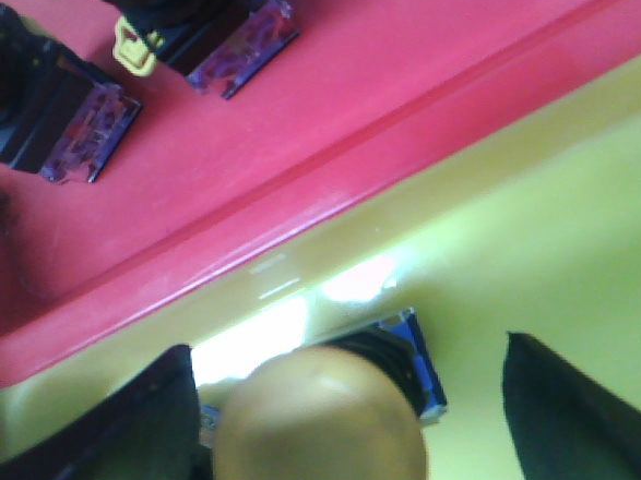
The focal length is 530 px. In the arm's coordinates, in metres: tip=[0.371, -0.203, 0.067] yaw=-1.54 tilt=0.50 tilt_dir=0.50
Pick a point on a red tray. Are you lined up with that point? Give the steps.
Red tray: pixel (396, 76)
Where the gripper would land: (356, 380)
Gap right in the picture ≈ 0.005 m
Gap up in the picture ≈ 0.085 m
Picture right, in the arm's axes = (cos(yaw), sin(yaw)) = (cos(-1.54), sin(-1.54)) = (0.031, -1.000)
Picture up, in the arm's axes = (-sin(yaw), cos(yaw)) = (1.000, 0.031)
Move = gap right * picture right + gap up * picture up = 0.005 * (0.031, -1.000) + 0.085 * (1.000, 0.031) = (0.085, -0.002) m
Goal = tip + move = (0.371, -0.203) + (0.085, -0.002) = (0.456, -0.205) m
Distance to move = sqrt(0.085^2 + (-0.002)^2) = 0.085 m
Lined up (within 0.02 m)? 0.085 >= 0.02, so no
